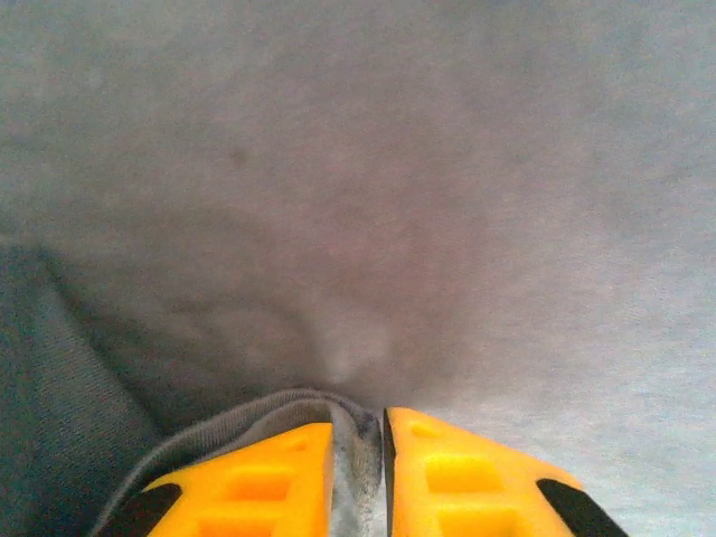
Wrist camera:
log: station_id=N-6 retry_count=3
Taking the point at (x=690, y=28) as the closer one, how much farther is the point at (x=129, y=300) in cm? Round it. Format: JSON
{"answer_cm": 2}
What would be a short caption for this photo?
Robot gripper handling grey fabric
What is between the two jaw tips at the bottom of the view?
A folded edge of the grey fabric
Give me the range from the camera to the point at (x=72, y=269). Measure in cm. Round it. Format: JSON
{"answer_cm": 9}
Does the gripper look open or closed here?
The gripper looks closed or nearly closed, with its two tips almost touching.
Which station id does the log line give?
N-6
Say which is nearer to the lens: the point at (x=502, y=391) or the point at (x=561, y=96). Format: JSON
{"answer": "point at (x=561, y=96)"}
